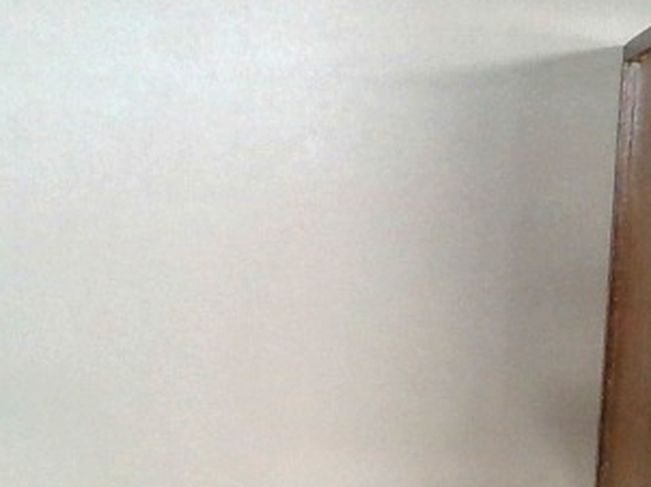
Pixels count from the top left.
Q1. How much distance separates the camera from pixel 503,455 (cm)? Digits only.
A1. 61.3

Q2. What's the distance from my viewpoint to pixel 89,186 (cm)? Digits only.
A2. 64.8

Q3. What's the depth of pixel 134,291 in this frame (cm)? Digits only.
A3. 65.1

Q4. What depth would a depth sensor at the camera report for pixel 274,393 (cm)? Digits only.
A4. 64.0

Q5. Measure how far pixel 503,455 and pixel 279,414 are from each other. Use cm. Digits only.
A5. 17.5

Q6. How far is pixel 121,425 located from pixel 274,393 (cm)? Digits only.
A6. 12.7

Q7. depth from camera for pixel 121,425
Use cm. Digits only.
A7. 66.6

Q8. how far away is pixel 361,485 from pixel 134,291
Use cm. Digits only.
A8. 22.8

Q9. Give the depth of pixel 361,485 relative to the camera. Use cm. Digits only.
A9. 63.7

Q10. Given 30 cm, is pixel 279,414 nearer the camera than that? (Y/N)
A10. N

